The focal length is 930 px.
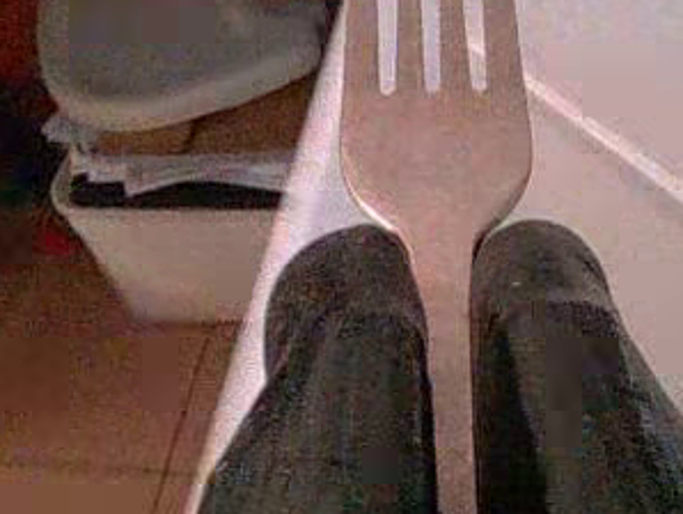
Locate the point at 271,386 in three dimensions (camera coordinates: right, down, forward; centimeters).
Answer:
(-0.6, 1.0, 7.4)

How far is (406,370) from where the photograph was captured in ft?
0.238

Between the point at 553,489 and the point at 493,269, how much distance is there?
0.032 meters

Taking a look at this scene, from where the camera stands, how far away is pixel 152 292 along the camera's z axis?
1011mm

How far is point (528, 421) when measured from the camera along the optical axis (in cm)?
6.9

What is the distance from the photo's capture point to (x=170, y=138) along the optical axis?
924mm

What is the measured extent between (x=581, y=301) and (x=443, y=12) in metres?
0.050

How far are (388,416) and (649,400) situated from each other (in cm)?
2.0

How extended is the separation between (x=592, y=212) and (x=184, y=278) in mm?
838

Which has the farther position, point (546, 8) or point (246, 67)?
point (246, 67)

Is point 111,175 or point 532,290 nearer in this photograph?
point 532,290

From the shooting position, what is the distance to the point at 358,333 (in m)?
0.076

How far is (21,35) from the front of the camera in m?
1.025

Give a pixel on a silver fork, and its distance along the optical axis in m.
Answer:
[436,148], 0.113 m

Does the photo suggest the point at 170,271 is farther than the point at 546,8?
Yes

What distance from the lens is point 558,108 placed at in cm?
19.1

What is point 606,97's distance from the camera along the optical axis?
0.190 meters

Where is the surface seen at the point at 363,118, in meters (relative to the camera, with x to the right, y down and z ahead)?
(0.003, -0.018, 0.117)
